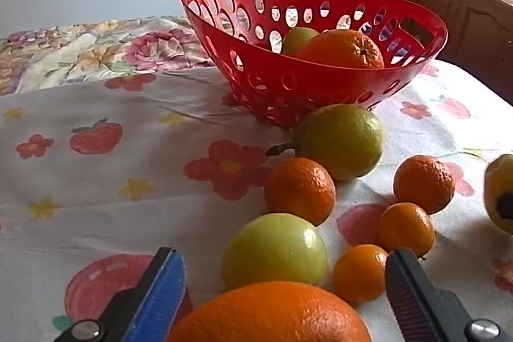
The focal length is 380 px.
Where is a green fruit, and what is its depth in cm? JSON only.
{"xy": [277, 247], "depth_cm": 17.6}
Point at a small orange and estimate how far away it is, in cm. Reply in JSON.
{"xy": [301, 189], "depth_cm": 21.8}
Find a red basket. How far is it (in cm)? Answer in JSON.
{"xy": [240, 23], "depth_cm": 39.2}
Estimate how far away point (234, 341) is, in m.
0.11
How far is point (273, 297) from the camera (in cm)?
12.5
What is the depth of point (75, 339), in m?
0.07
